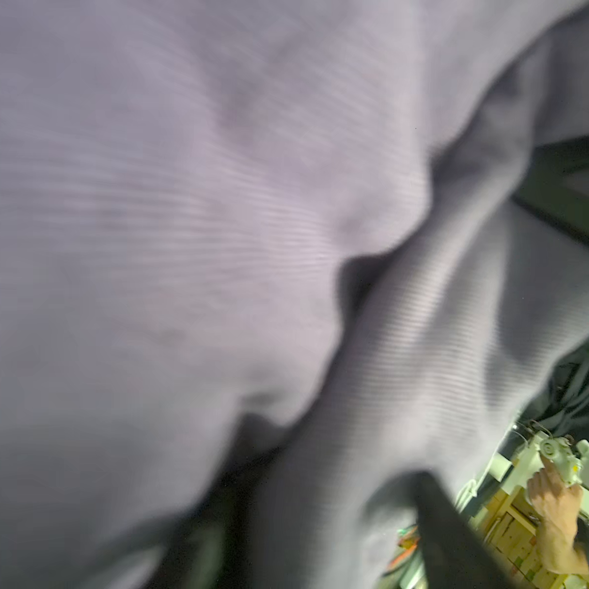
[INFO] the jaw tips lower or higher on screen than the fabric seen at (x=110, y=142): lower
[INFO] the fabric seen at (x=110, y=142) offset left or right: left by 1.1 inches
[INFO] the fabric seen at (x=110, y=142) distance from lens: 1.7 inches
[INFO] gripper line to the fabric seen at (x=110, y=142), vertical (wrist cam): up by 3.4 inches
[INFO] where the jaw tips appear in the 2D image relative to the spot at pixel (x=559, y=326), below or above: below
